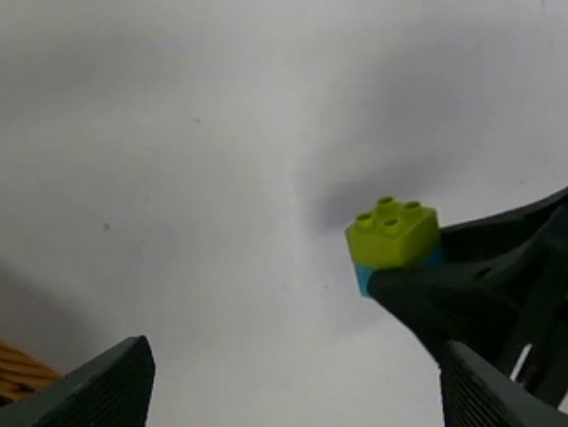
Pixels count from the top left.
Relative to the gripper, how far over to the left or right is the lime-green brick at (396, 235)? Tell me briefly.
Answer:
About 1.5 inches right, I think.
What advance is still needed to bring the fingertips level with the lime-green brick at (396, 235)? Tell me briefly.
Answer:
About 5.0 inches along the axis.
